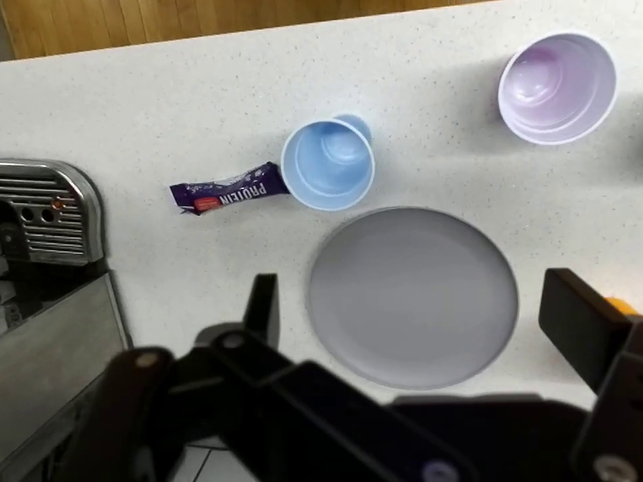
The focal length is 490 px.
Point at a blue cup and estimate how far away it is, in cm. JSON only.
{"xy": [328, 165], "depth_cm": 53.3}
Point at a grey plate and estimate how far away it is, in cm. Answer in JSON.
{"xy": [415, 297], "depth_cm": 62.4}
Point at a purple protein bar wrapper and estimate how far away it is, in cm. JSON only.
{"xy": [230, 189], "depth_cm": 59.8}
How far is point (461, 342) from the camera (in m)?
0.631
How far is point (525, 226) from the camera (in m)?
0.567
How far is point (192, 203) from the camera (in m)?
0.614
